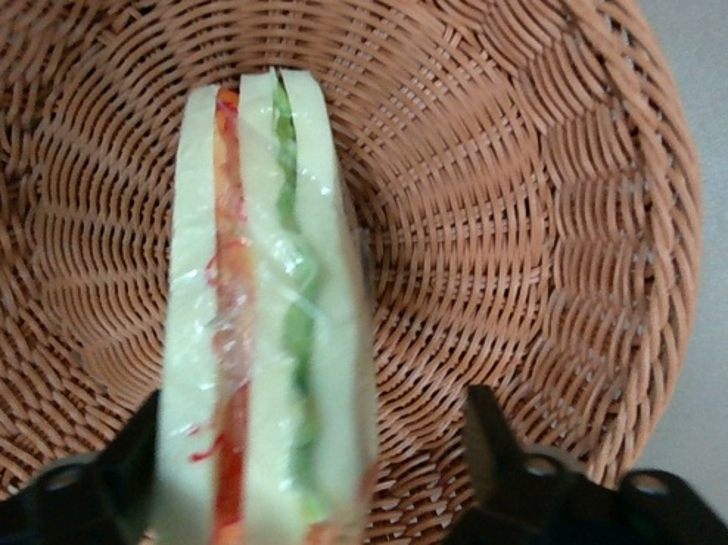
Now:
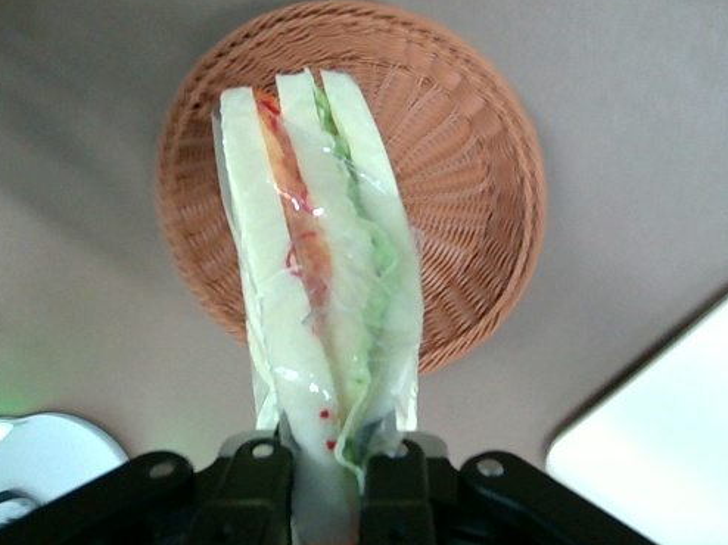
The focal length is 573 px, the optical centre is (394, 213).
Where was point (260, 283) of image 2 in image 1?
moved
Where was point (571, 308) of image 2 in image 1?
hidden
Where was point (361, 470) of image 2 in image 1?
on the gripper
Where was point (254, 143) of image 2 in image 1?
moved
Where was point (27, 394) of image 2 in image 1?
out of view
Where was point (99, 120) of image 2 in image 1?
out of view
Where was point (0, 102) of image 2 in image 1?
out of view
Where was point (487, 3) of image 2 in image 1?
out of view
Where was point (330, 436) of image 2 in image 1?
moved
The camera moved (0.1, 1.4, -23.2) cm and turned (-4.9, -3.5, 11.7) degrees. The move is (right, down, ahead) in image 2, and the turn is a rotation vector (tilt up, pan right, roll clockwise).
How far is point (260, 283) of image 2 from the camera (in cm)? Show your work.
Match in image 1: it moved, so can't triangulate
Depth by eye ≈ 12.8 cm
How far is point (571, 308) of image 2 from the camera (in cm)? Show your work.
Match in image 1: hidden, so can't triangulate
Depth by eye ≈ 48.5 cm
